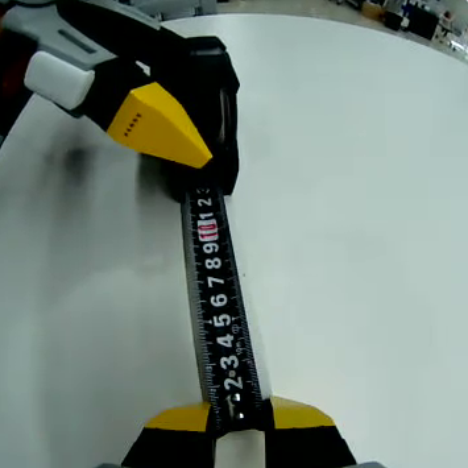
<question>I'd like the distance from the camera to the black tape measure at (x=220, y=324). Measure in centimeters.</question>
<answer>I'd say 12 cm.</answer>
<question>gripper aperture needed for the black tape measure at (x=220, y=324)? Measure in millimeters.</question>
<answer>24 mm</answer>
